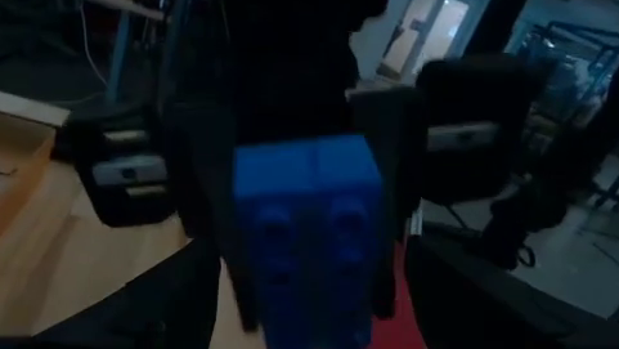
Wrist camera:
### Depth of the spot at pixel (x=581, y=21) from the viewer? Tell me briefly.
In camera coordinates, the spot at pixel (x=581, y=21) has a depth of 412.5 centimeters.

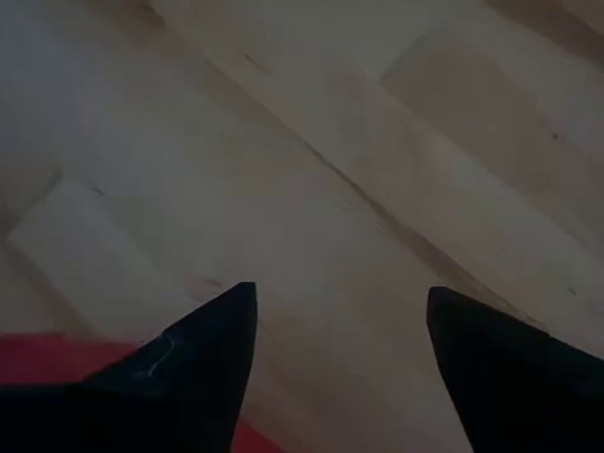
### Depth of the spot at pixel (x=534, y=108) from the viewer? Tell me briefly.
In camera coordinates, the spot at pixel (x=534, y=108) has a depth of 19.6 centimeters.

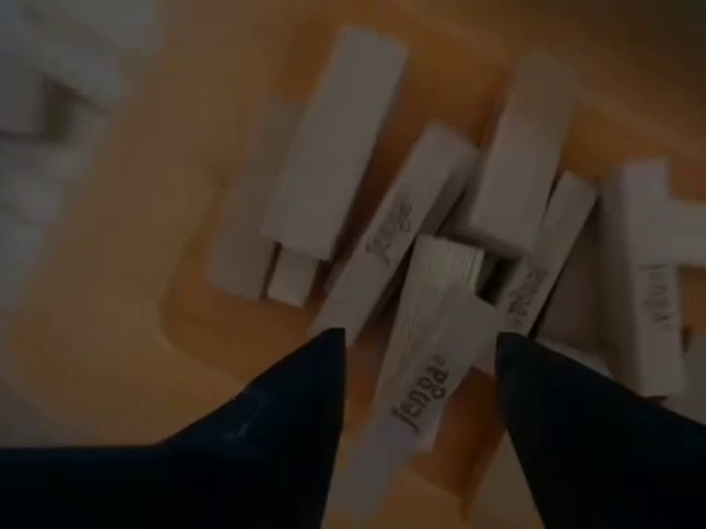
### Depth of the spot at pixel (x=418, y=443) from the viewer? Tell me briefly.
In camera coordinates, the spot at pixel (x=418, y=443) has a depth of 14.0 centimeters.

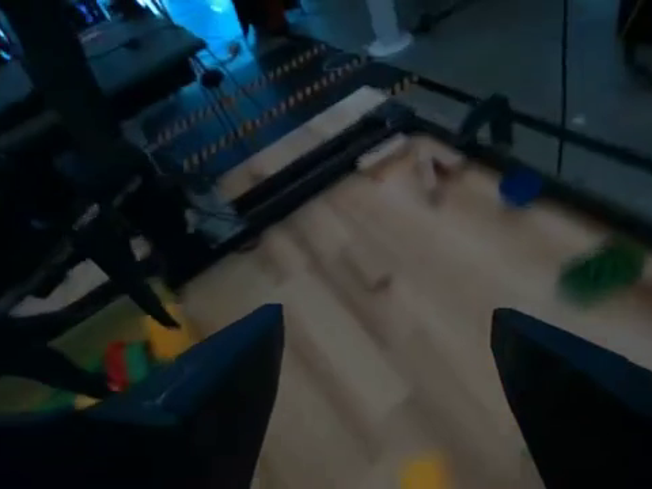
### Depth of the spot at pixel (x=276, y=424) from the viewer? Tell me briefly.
In camera coordinates, the spot at pixel (x=276, y=424) has a depth of 39.8 centimeters.

